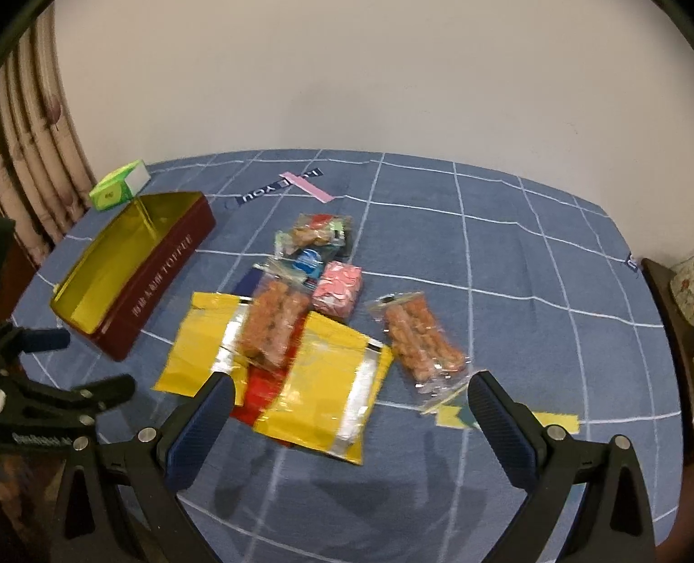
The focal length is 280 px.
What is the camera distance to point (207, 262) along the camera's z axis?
0.304 m

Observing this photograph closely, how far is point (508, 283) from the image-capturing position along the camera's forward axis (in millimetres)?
260

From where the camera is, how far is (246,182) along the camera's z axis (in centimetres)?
42.6

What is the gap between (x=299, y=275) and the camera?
0.259 metres

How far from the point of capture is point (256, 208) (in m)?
0.369

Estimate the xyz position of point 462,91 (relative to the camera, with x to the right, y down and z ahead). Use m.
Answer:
(0.186, -0.313, 0.349)

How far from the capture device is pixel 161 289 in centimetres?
27.0

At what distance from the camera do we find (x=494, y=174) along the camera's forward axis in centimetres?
41.5

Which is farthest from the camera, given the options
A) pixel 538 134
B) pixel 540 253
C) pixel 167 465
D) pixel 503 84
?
pixel 538 134

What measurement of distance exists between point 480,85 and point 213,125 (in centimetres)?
53.2

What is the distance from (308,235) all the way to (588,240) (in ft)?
1.340

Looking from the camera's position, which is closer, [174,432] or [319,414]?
[174,432]

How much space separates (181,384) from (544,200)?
1.769 ft

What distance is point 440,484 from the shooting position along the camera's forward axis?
0.475 ft

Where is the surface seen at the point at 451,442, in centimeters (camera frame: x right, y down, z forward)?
(7.4, 11.4, 16.5)

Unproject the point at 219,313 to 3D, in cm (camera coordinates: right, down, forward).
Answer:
(-10.6, 2.6, 21.3)

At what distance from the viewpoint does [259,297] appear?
21.6 cm

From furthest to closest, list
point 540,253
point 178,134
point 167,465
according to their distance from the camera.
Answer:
point 178,134 > point 540,253 > point 167,465

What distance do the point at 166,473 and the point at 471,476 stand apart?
0.186 meters

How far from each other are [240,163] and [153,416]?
46.6cm

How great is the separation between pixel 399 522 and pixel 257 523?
9.6 centimetres

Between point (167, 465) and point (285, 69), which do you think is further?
point (285, 69)
